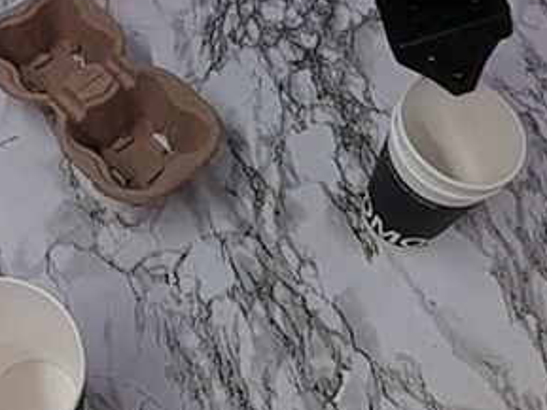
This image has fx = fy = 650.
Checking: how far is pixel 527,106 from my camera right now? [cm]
Roughly 59.1 centimeters.
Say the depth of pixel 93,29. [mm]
Roughly 493 millimeters.
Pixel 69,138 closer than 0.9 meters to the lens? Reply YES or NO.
YES.
